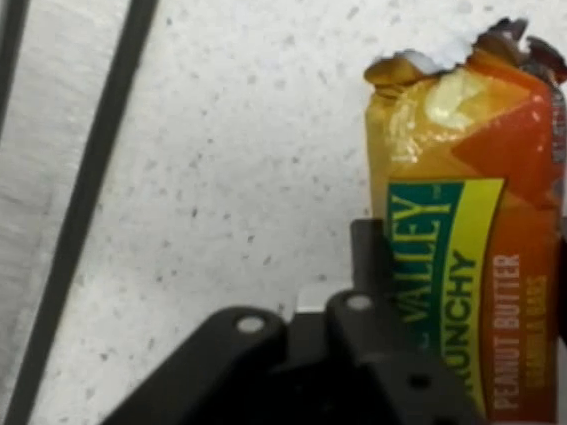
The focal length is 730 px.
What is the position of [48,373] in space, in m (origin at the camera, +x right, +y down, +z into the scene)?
(-0.069, 0.047, 0.223)

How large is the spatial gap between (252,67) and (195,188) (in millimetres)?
37

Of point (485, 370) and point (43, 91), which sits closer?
point (485, 370)

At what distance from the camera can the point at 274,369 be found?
0.12 meters

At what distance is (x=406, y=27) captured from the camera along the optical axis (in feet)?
0.60

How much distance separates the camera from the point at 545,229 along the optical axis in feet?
0.48

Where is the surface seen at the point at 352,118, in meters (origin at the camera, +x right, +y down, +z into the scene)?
(0.018, -0.025, 0.192)

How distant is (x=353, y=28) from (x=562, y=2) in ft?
0.17

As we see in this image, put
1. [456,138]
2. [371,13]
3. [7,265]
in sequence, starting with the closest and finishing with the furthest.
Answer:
[456,138] < [371,13] < [7,265]

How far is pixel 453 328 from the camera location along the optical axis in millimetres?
151

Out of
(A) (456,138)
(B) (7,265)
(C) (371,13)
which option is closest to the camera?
(A) (456,138)

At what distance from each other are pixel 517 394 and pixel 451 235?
0.125 feet

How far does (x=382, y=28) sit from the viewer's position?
0.18 meters

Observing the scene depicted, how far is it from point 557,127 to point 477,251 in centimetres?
3.0

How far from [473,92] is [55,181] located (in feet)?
0.39

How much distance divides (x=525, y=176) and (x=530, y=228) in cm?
1.1

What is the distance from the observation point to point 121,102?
198 mm

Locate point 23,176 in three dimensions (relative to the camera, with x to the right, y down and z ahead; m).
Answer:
(-0.071, -0.010, 0.206)

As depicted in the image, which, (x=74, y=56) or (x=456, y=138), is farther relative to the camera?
(x=74, y=56)

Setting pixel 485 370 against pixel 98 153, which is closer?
pixel 485 370

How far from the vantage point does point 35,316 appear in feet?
0.71

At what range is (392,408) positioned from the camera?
0.09 meters

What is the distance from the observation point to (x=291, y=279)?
207 millimetres
